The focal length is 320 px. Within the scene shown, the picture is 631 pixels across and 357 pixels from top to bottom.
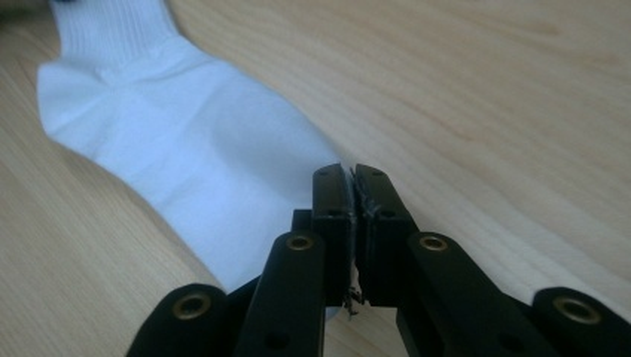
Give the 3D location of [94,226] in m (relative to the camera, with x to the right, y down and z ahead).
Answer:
(-0.115, 0.025, 0.167)

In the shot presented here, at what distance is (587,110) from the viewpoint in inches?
6.93

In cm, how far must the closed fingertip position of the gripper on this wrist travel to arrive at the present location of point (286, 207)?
5.3

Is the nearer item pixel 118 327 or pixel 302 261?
pixel 302 261

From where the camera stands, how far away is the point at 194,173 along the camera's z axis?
170mm

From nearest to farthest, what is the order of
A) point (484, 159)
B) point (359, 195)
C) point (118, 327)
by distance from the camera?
point (359, 195), point (118, 327), point (484, 159)

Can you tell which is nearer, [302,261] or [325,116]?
[302,261]

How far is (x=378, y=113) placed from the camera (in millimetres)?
182

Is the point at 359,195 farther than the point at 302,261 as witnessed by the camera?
Yes

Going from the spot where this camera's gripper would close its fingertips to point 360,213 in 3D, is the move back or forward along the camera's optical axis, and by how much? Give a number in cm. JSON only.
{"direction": "back", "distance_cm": 2.4}

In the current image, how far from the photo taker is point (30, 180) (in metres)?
0.178

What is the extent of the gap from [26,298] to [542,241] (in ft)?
0.822

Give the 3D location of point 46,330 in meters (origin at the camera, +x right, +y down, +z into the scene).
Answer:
(-0.125, 0.072, 0.151)

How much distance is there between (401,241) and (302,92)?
0.133 meters

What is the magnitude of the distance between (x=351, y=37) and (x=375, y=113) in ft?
0.185

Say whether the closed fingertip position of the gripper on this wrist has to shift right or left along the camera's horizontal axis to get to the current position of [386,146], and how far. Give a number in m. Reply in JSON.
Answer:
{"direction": "right", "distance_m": 0.030}

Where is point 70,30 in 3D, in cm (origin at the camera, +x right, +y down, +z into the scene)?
(-16.0, -9.7, 21.0)

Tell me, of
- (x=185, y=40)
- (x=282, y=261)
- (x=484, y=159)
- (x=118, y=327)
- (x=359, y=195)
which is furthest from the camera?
(x=185, y=40)

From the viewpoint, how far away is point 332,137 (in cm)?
17.8

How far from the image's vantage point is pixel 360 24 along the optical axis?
20.6 cm

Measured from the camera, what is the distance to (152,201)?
0.167m

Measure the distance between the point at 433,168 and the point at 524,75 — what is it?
8.3 centimetres

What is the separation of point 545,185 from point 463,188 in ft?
0.135

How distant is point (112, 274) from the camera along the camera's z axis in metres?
0.158

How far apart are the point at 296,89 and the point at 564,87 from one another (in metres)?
0.152

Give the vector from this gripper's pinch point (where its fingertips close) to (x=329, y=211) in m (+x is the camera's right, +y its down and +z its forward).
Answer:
(-0.005, 0.002, -0.033)

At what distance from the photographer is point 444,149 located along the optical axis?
0.567 feet
